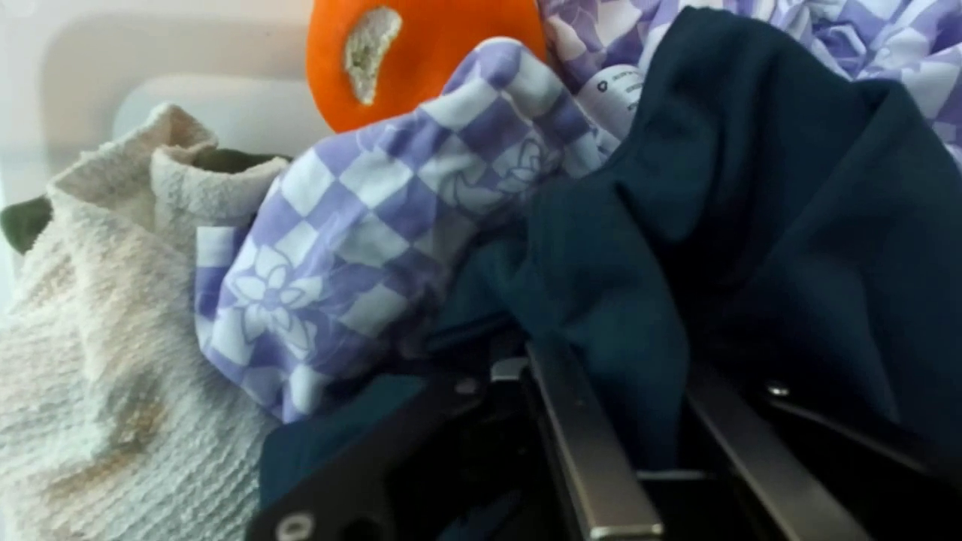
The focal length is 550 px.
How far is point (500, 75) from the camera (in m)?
0.147
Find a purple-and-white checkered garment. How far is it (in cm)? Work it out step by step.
Pixel: (319, 286)
Endpoints: (206, 357), (566, 91)
Size in pixels = sqrt((566 - 206)^2 + (357 - 91)^2) = 448 px
Actual size ≈ 13.1 cm
Distance = focal length * actual size / size in pixels = 550 * 13.1 / 448 = 16.1 cm
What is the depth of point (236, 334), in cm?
15.8
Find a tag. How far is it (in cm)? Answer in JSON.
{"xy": [609, 95], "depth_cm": 17.9}
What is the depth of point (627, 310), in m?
0.116
